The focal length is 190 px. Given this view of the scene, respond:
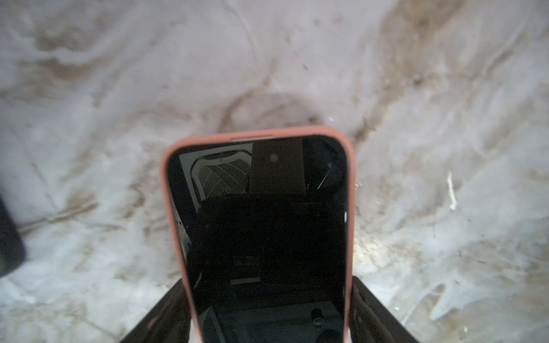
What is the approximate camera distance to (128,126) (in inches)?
3.68

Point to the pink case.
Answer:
(350, 193)

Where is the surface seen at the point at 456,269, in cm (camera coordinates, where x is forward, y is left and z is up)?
(10.0, -9.7, -4.3)

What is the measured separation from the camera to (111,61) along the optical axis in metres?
0.088

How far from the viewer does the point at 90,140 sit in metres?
0.096

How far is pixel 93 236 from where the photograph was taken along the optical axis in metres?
0.107

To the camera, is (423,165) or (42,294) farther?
(42,294)

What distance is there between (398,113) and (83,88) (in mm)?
146

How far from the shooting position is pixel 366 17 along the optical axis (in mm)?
80

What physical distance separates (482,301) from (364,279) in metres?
0.064

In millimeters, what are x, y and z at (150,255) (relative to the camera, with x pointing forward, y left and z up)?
(107, 67, -39)

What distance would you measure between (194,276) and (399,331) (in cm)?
8.0

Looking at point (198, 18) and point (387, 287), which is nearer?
point (198, 18)

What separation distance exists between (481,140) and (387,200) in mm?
47

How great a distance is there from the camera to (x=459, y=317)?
10.5cm

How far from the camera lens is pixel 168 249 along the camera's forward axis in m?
0.106

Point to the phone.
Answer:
[268, 226]

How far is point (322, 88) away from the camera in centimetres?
8.6
